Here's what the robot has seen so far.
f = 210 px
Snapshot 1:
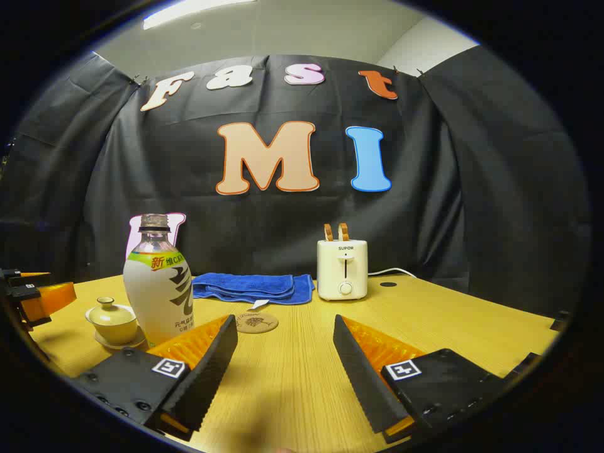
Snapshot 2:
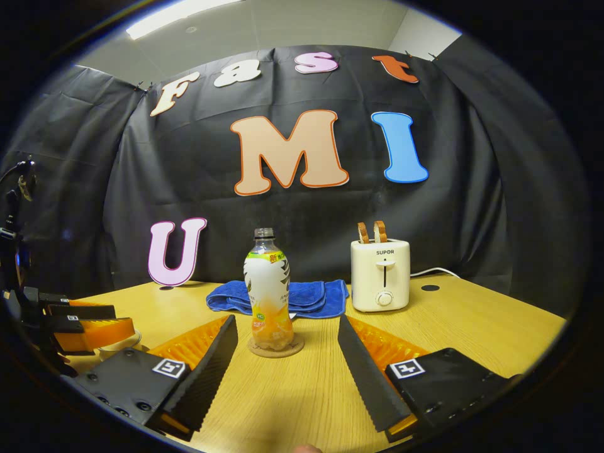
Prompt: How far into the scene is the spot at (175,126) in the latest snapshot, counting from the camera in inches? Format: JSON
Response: {"answer_in": 27}

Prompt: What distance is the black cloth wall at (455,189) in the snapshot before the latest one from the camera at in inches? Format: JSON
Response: {"answer_in": 26}

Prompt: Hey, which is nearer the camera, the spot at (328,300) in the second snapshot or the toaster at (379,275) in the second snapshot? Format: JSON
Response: {"answer": "toaster at (379,275) in the second snapshot"}

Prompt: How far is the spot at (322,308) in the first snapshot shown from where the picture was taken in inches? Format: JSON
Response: {"answer_in": 17}

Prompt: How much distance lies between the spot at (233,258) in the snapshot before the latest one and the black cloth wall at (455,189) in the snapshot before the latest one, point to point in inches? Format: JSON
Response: {"answer_in": 37}

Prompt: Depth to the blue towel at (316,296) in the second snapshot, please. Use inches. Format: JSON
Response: {"answer_in": 19}

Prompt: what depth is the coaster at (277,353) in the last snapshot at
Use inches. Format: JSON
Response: {"answer_in": 10}

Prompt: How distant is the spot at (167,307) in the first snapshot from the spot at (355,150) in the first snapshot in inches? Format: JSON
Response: {"answer_in": 31}

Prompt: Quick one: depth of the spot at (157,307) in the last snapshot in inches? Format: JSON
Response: {"answer_in": 17}

